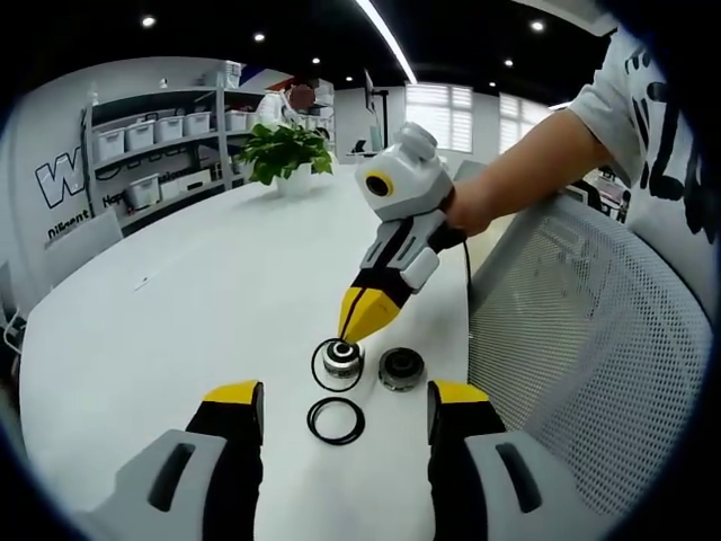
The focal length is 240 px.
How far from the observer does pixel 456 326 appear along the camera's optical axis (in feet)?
0.880

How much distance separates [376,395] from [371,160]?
8.21 inches

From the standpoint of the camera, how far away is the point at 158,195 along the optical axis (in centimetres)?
161.8

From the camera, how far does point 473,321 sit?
29.8cm

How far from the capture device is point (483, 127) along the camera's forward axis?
12.824ft

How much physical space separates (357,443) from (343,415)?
0.030 m

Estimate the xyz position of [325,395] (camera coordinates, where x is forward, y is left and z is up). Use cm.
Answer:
(19.8, 2.9, -10.8)

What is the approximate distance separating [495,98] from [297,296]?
586.8cm

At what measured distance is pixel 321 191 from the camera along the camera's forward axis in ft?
3.069

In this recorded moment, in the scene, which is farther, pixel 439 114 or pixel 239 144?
pixel 439 114

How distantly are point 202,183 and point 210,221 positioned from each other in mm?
1957

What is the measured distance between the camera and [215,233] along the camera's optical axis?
57.3 cm

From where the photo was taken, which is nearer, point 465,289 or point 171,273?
point 465,289

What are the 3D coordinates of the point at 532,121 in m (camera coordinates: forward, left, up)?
(3.349, -3.855, 3.407)

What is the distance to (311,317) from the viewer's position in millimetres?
291

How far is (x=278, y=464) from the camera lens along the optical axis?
0.137 metres

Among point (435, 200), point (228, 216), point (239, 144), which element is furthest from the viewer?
point (239, 144)
